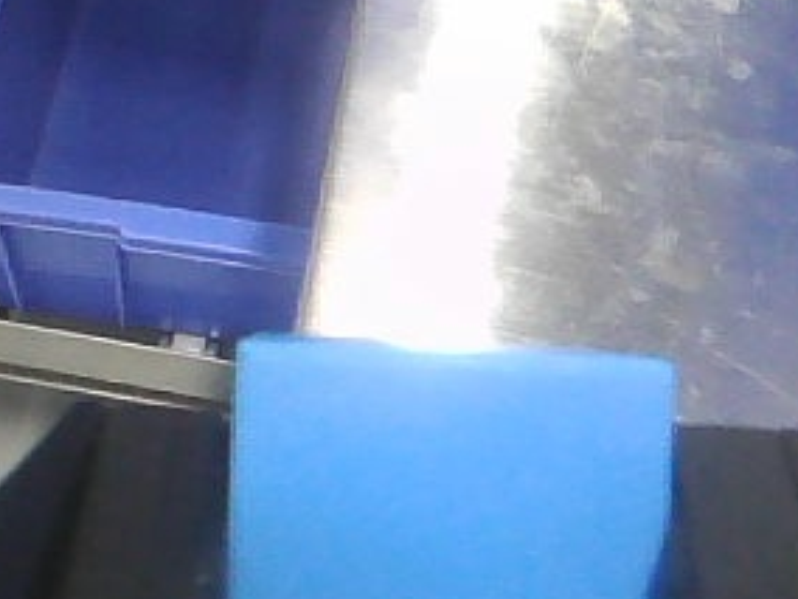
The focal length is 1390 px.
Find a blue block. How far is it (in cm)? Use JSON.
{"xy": [450, 518], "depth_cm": 10.3}
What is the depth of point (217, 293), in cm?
83.7
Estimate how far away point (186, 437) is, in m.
0.111
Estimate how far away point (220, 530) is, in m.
0.100
